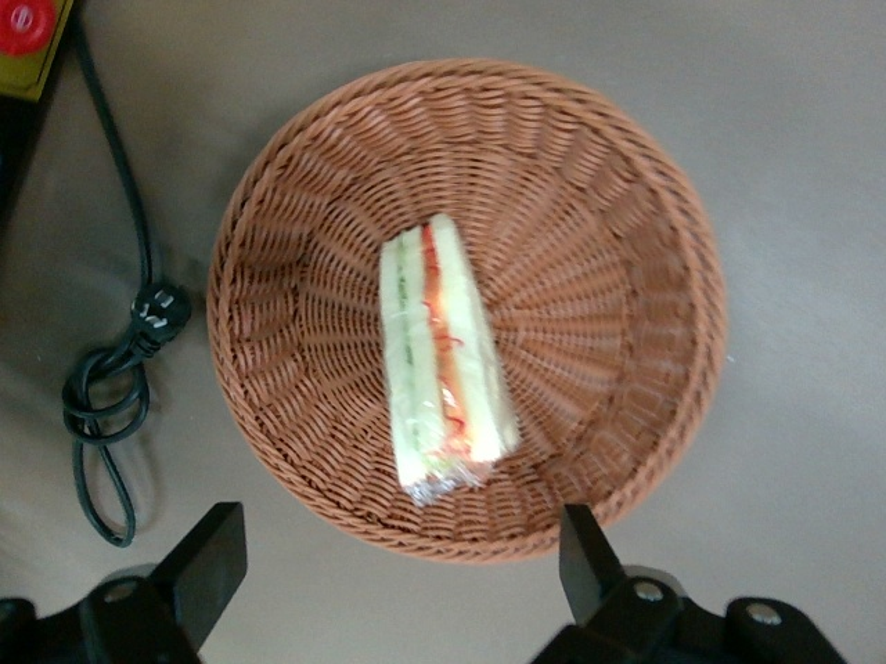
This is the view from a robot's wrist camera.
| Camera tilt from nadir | 16 degrees |
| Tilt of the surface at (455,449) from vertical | 63 degrees |
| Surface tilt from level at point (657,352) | 59 degrees |
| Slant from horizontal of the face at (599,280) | 7 degrees |
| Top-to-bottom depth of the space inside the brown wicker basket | 41 mm |
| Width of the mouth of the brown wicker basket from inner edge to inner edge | 272 mm |
